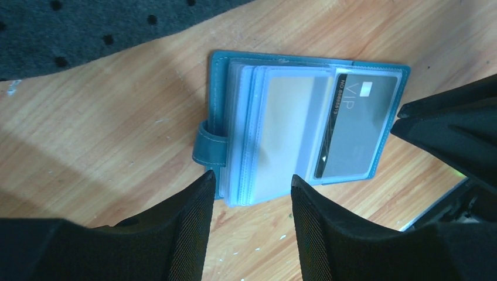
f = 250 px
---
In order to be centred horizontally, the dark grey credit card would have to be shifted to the left.
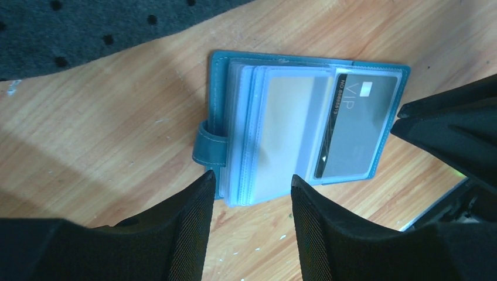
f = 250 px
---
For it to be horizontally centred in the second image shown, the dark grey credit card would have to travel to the left.
